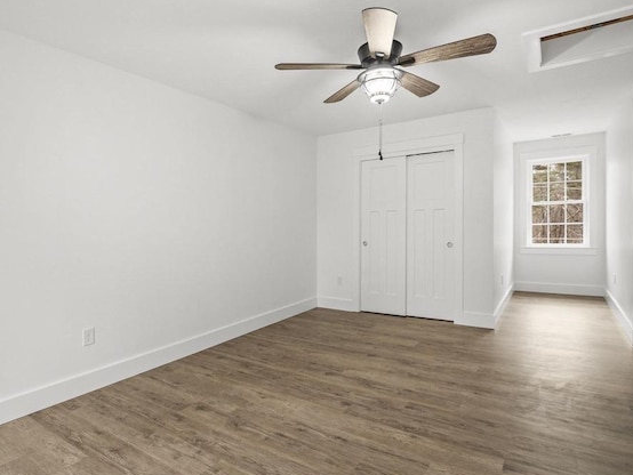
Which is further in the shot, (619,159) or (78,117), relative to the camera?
(619,159)

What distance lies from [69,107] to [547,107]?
4.86 metres

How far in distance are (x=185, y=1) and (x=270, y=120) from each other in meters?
2.44

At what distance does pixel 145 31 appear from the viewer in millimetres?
2469

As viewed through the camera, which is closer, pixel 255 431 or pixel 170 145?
pixel 255 431

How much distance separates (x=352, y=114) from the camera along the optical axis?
14.5 feet

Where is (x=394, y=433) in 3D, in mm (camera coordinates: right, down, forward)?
(458, 1146, 2151)

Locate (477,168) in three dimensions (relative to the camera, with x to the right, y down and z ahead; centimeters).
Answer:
(191, -82, 436)

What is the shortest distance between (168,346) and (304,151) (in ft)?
10.3

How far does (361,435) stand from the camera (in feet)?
7.00

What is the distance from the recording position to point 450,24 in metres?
2.37

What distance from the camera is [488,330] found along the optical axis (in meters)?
4.22

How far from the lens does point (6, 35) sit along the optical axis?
2.41 m

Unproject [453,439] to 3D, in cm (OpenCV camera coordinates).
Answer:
(77, 114, 208)

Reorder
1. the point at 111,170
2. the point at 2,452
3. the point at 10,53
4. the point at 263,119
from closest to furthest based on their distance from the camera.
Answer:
the point at 2,452 → the point at 10,53 → the point at 111,170 → the point at 263,119

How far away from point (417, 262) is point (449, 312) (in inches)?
29.0

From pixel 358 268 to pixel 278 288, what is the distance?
1201mm

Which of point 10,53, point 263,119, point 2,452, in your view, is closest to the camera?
point 2,452

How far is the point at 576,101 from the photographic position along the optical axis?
407cm

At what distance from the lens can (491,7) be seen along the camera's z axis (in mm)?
2194

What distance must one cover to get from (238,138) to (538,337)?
3.95 meters

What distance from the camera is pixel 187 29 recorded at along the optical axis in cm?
245

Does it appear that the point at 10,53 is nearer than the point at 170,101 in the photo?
Yes
